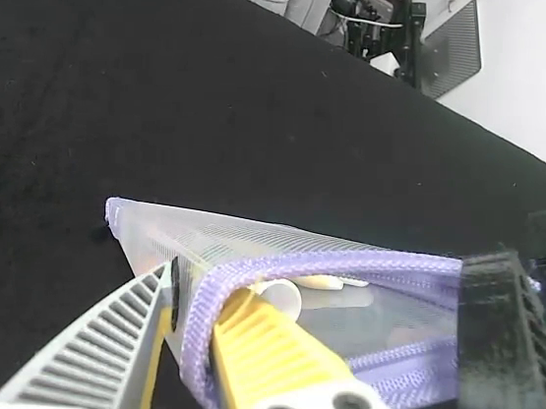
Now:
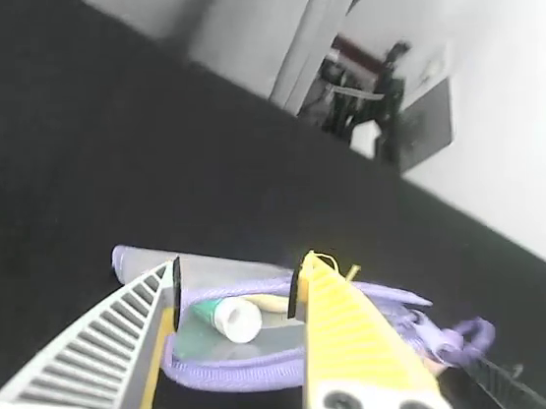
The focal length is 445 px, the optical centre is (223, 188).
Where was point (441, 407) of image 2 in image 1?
on the gripper
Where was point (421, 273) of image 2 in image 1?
[467, 217]
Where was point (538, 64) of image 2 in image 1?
out of view
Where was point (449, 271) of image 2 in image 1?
[497, 214]
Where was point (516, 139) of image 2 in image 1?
out of view
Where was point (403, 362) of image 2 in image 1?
on the gripper
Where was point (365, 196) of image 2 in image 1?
[401, 130]
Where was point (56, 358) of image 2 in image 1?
on the gripper
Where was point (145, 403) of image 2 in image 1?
on the gripper
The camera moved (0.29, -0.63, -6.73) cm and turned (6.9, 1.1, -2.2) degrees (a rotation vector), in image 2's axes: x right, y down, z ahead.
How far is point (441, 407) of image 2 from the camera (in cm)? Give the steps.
Same point in image 1: it moves with the camera, so can't triangulate
Estimated depth ≈ 7.3 cm
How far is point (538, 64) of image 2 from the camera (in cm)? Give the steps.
Same point in image 1: out of view, so can't triangulate
Estimated depth ≈ 106.0 cm
